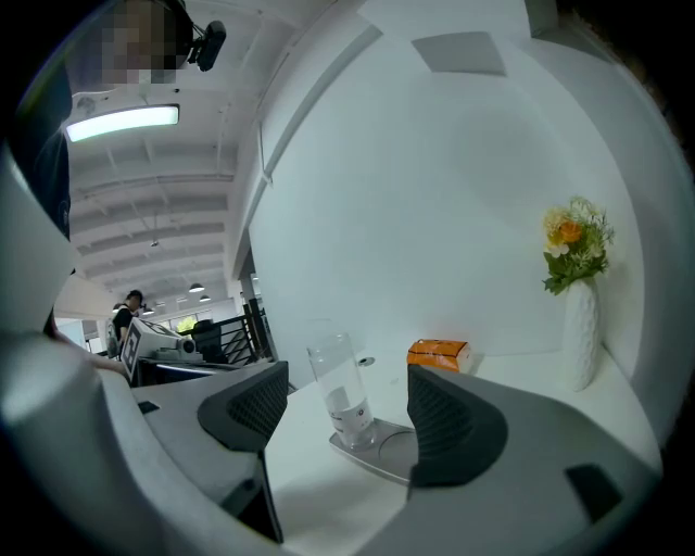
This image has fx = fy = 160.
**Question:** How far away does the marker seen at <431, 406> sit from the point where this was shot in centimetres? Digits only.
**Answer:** Not found.

**Question:** Compute the norm of the vector from pixel <351, 308> to the cup seen at <342, 396>. Use centimetres. Digits only.
**Answer:** 52.1

**Question:** How far off is pixel <394, 268> from whoever took this picture in centimetres? Digits only.
**Answer:** 53.4

**Question:** Which sits further from the lens, pixel <388, 291> or pixel <409, 361>?
**Answer:** pixel <388, 291>

